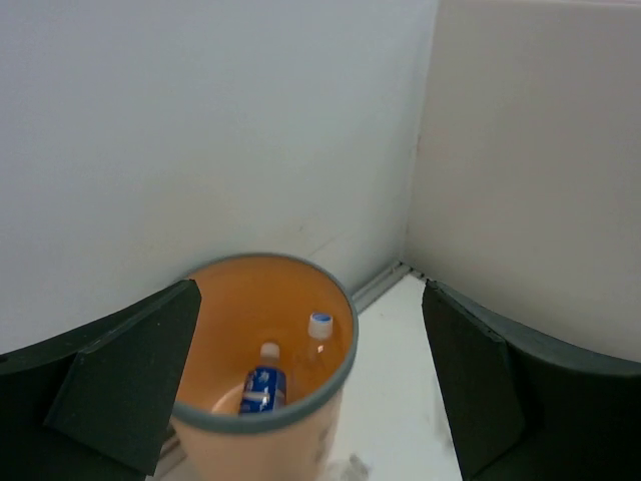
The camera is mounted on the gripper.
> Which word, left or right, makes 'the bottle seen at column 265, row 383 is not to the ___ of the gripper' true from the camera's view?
right
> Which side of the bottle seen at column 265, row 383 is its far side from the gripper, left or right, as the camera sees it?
left
